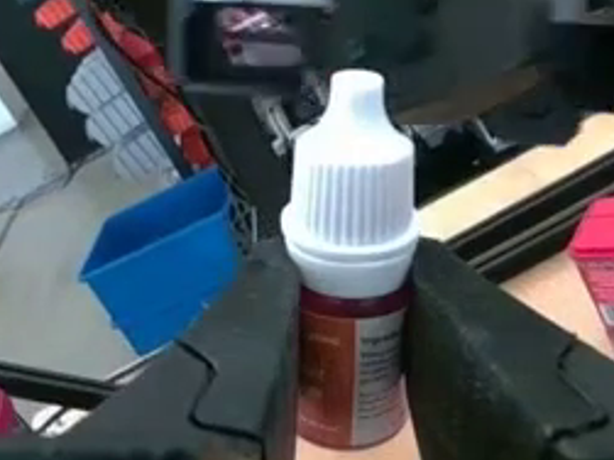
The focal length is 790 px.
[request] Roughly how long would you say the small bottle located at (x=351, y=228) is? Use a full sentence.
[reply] In real life, the small bottle located at (x=351, y=228) is about 5.0 cm long.
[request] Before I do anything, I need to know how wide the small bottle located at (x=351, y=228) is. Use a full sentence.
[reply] To grasp the small bottle located at (x=351, y=228), the gripper must open about 1.5 cm.
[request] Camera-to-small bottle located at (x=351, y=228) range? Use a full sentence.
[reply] From the viewpoint of this photo, the small bottle located at (x=351, y=228) is 9.6 cm away.
